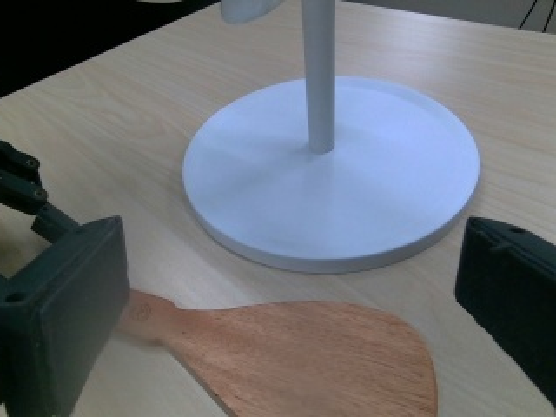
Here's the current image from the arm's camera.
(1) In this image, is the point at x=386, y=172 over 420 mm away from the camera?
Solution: Nope.
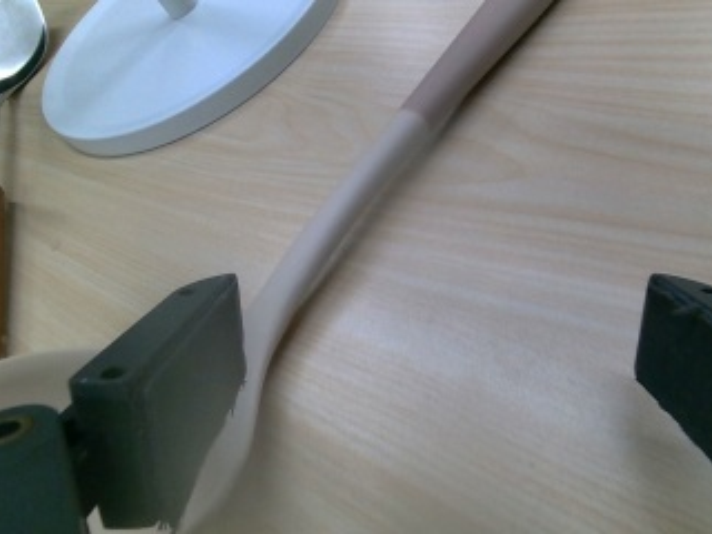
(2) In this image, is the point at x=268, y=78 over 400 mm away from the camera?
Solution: Nope.
